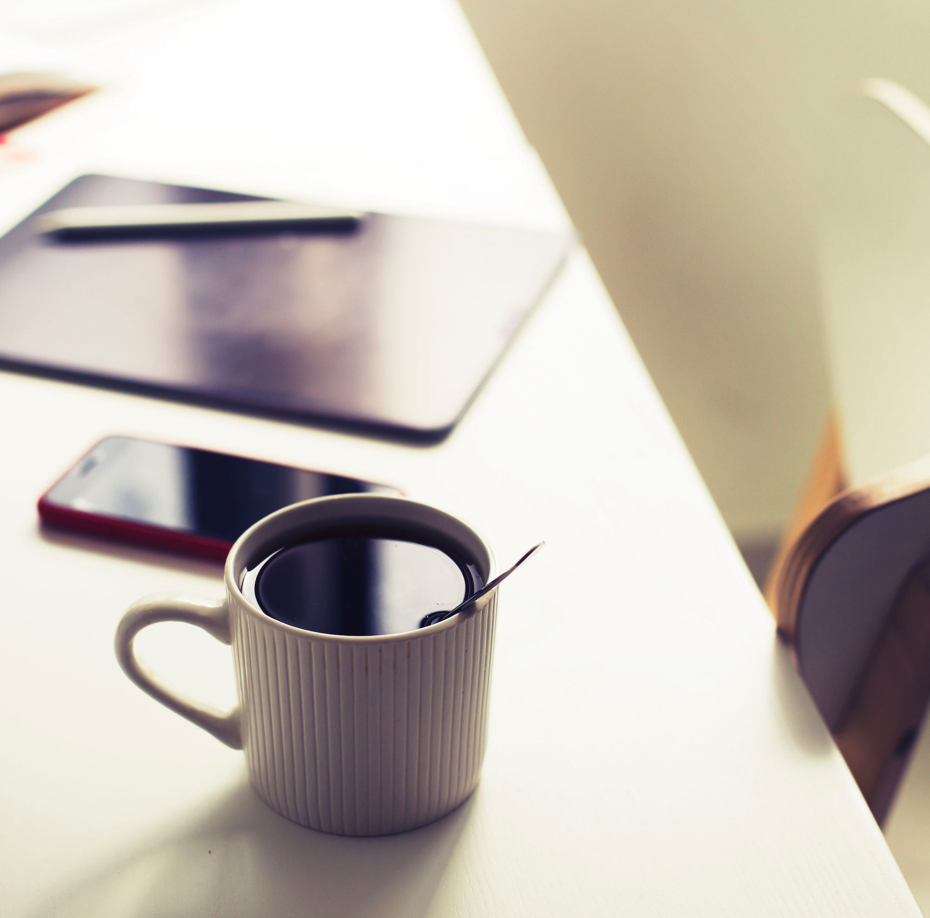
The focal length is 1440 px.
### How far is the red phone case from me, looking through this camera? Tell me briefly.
I'd estimate 22.1 in.

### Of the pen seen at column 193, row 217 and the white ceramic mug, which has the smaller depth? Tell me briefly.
The white ceramic mug is nearer the lens.

